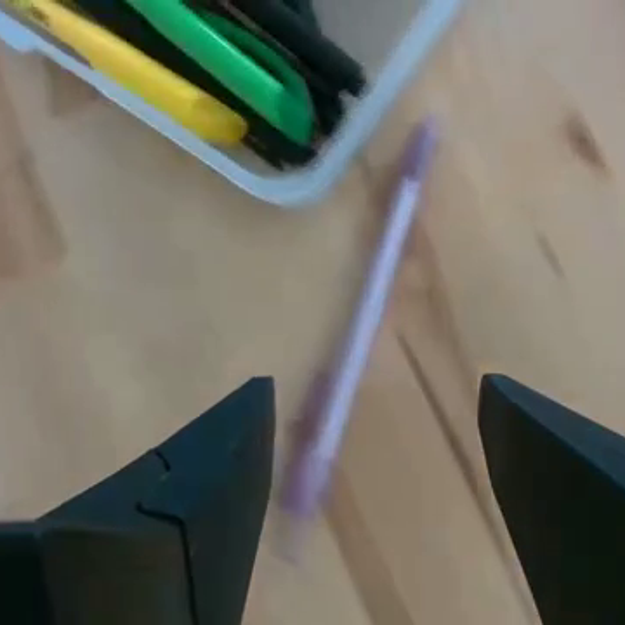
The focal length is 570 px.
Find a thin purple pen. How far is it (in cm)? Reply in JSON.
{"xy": [325, 417], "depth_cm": 17.3}
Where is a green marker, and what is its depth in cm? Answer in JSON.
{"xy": [278, 101], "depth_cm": 17.5}
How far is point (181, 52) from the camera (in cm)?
18.4
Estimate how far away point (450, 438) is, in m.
0.17
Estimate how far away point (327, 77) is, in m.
0.18
